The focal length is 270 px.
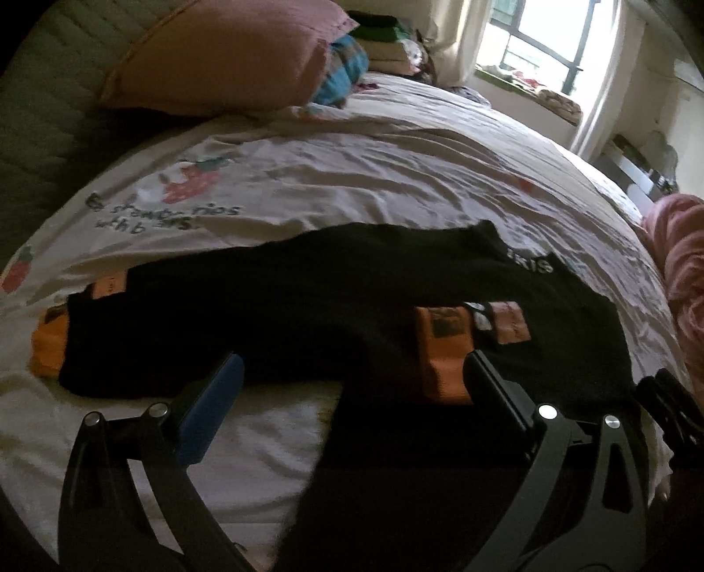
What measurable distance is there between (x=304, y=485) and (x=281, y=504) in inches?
0.79

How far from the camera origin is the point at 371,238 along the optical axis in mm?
267

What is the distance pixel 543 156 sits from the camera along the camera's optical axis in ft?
2.508

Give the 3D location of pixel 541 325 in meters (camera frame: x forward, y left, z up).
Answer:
(0.233, -0.201, -0.048)

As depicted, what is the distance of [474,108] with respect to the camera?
1023 mm

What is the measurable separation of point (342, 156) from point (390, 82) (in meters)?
1.005

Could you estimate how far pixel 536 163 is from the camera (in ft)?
2.171

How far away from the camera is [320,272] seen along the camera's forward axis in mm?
232

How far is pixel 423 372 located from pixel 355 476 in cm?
8.9

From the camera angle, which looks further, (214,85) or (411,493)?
(214,85)

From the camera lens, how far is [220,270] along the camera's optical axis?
0.218m

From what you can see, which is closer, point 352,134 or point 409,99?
point 352,134

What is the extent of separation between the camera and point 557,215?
1.368 ft

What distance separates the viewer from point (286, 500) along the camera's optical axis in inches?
4.73

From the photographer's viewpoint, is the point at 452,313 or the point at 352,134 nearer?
the point at 452,313

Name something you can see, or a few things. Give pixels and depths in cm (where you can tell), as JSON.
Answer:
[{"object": "pale printed bedsheet", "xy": [352, 176], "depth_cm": 34.4}, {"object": "orange cuff", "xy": [48, 348]}]

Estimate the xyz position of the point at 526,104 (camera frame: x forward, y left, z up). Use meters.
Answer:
(1.815, -1.710, 1.718)

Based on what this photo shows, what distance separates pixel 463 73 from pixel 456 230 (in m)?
2.295
